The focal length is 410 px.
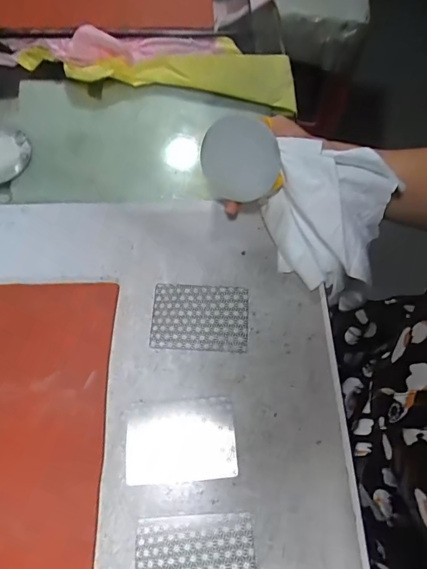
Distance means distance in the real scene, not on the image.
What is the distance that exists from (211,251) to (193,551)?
0.824ft

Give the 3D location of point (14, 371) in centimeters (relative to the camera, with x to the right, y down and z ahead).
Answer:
(-16.7, 7.3, 34.3)

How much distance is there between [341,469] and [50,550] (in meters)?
0.227

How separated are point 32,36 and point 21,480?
0.504m

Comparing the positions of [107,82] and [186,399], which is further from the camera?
[107,82]

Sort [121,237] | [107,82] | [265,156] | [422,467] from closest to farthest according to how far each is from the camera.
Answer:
1. [422,467]
2. [265,156]
3. [121,237]
4. [107,82]

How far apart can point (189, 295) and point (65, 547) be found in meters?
0.220

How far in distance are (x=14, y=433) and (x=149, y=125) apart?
364 millimetres

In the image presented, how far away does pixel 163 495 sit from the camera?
0.316m

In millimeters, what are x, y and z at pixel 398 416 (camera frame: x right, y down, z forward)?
(116, 83, 255)

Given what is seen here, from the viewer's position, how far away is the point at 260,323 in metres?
0.374

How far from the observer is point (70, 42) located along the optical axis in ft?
1.607

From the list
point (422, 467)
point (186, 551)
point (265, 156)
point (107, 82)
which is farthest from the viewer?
point (107, 82)

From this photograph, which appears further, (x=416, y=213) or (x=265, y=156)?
(x=416, y=213)

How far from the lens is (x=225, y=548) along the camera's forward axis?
303mm

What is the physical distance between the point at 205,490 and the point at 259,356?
116 mm

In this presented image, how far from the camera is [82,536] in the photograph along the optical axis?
0.304 metres

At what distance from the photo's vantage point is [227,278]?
39.2 centimetres

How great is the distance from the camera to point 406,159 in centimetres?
41.4

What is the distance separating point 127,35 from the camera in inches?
19.29

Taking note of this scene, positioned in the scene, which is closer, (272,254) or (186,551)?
(186,551)

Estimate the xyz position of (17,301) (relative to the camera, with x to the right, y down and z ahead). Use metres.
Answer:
(-0.175, 0.015, 0.362)

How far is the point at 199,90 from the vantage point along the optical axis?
49.2 centimetres
